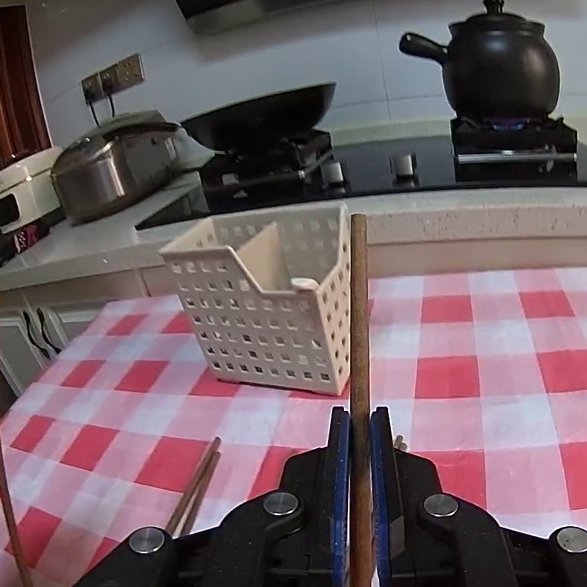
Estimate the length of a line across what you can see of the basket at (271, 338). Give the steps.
True span: about 16.3 cm
Edge pixels: (256, 385), (257, 211)
Span in the image = sqrt((257 - 256)^2 + (385 - 211)^2) = 174 px
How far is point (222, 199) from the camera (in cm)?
67.6
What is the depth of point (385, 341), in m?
0.433
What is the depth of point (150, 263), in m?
0.590
